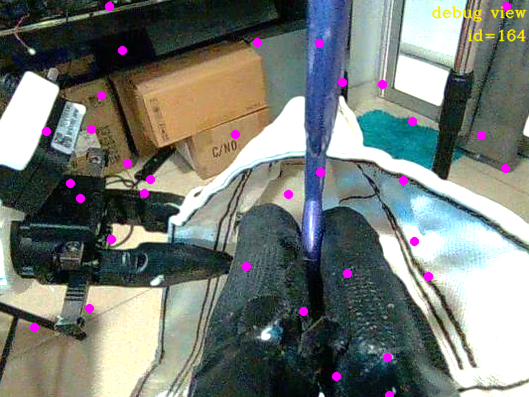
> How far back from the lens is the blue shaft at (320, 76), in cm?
Roughly 7.1 cm.
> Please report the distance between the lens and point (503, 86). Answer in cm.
107.9 cm from the camera.
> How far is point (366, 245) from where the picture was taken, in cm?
Somewhere near 7.5 cm.
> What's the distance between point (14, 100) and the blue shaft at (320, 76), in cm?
Looks like 13.6 cm.
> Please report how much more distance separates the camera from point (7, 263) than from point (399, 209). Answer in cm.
Around 6.4 cm deeper.
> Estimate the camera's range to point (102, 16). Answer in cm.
100.1 cm, roughly.
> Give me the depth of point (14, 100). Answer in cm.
It's about 15.5 cm away.
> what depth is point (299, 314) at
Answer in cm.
I'd say 6.1 cm.
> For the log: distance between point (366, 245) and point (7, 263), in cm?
roughly 17.8 cm
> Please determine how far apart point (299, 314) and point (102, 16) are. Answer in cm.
Close to 112.9 cm.
